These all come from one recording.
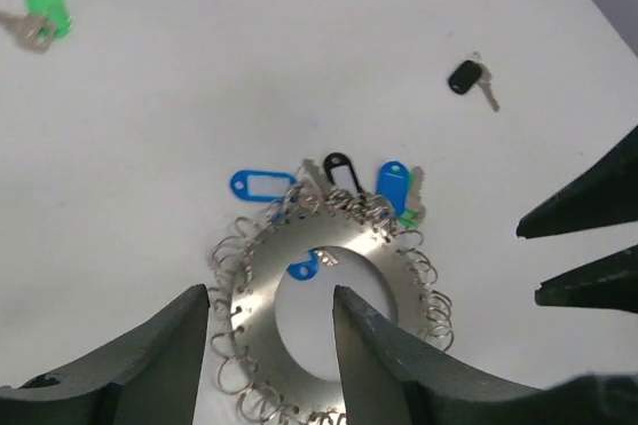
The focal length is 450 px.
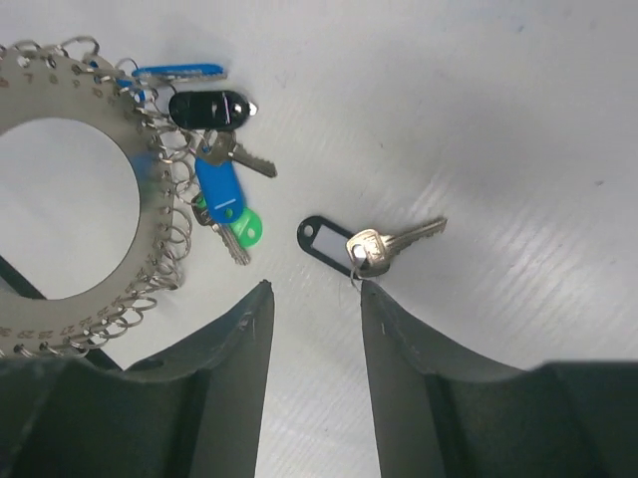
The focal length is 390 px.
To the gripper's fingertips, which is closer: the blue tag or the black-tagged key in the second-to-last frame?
the blue tag
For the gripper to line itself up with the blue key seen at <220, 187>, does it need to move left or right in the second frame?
left
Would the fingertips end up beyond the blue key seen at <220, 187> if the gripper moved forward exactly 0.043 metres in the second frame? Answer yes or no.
no
